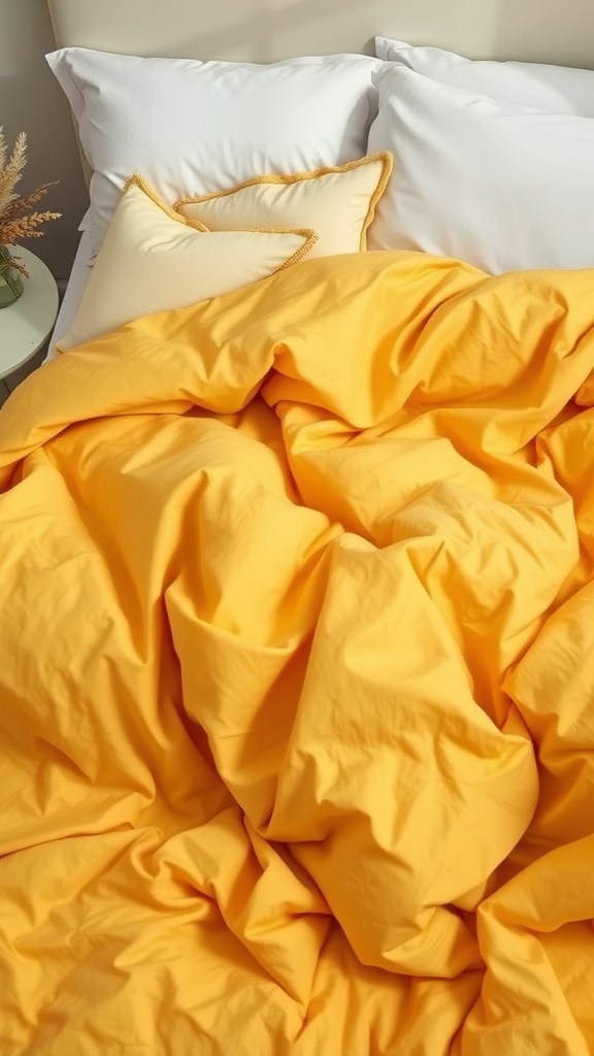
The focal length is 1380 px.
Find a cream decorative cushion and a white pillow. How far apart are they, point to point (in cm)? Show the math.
Cream decorative cushion: at (170, 263), depth ≈ 271.9 cm
White pillow: at (211, 121), depth ≈ 288.4 cm
Gap in the image plane ≈ 33.8 cm
Depth gap = 288.4 - 271.9 = 16.5 cm
Total distance = √(gap in the image plane² + depth gap²) = √(33.8² + 16.5²) = 37.6 cm
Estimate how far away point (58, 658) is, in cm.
228.9
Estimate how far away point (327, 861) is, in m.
2.165
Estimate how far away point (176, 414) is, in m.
2.603
